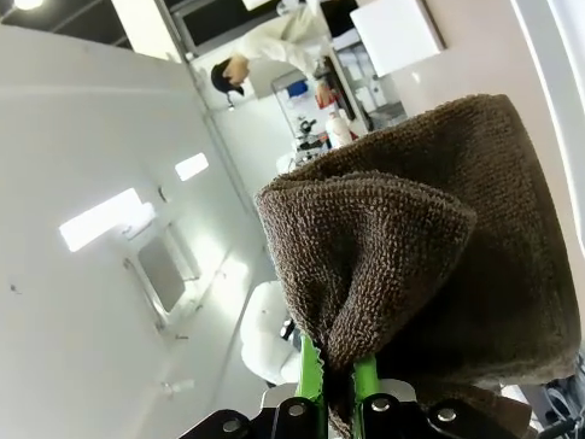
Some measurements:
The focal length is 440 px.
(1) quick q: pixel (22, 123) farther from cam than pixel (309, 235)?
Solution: yes
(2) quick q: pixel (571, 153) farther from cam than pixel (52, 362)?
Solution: no
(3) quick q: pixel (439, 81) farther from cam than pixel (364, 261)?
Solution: yes
